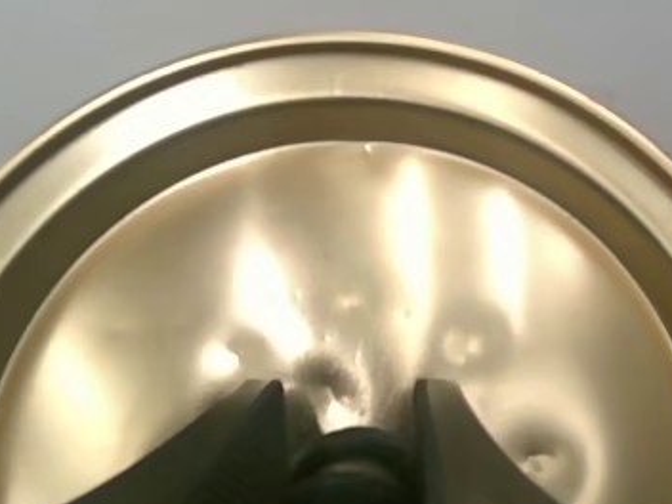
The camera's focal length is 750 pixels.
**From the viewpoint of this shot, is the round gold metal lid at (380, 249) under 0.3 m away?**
Yes

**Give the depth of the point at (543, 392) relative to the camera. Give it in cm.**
About 13.8 cm

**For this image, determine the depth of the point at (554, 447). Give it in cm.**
About 13.6 cm

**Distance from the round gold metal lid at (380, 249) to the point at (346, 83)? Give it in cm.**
About 3.2 cm

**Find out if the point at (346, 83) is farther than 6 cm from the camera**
Yes

